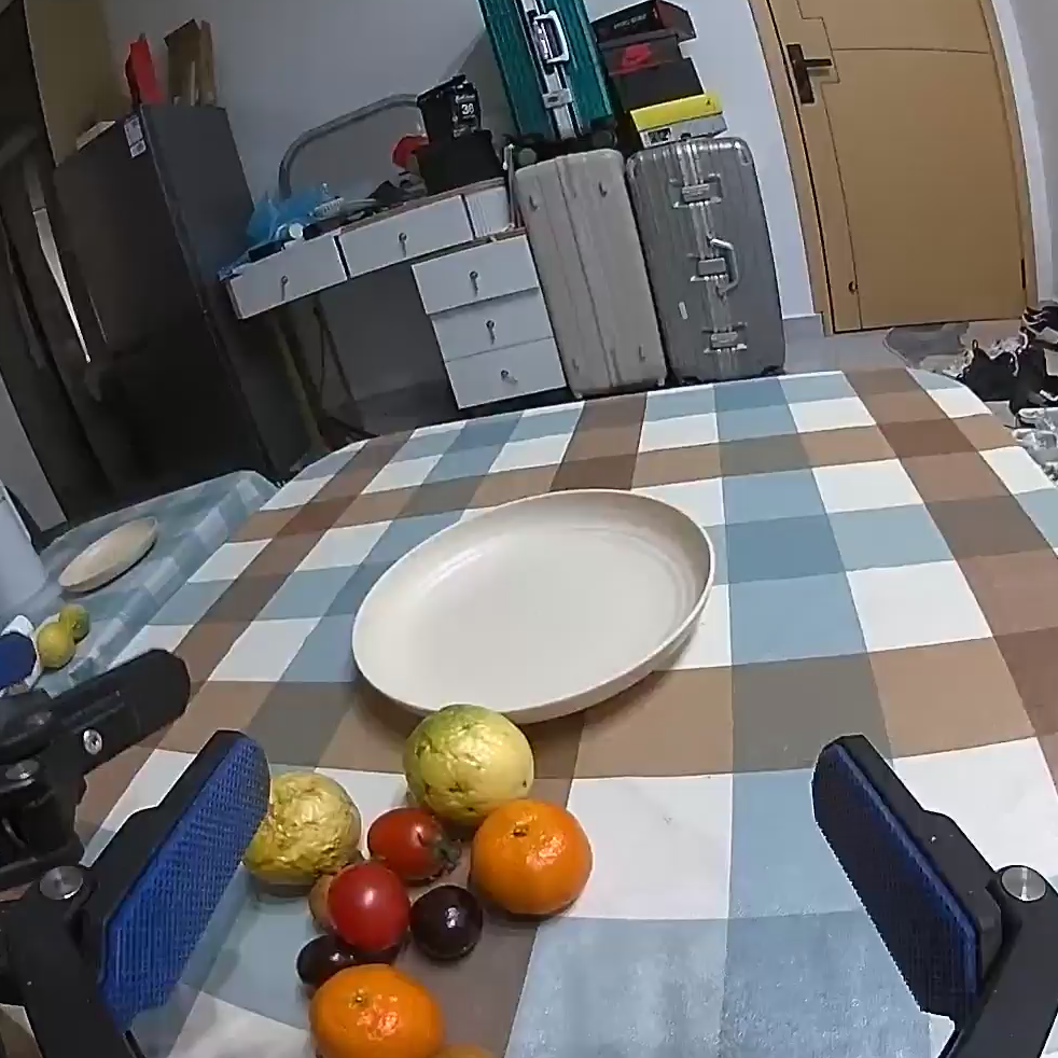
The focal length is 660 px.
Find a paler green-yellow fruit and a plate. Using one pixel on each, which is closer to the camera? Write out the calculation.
Paler green-yellow fruit: pixel (308, 832), depth ~ 22.7 cm
Plate: pixel (537, 609), depth ~ 37.3 cm
Depths: 22.7 < 37.3
Closer: paler green-yellow fruit
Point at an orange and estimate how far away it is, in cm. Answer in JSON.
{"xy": [375, 1017], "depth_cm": 15.6}
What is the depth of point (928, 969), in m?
0.06
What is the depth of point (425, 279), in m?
1.87
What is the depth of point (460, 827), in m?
0.24
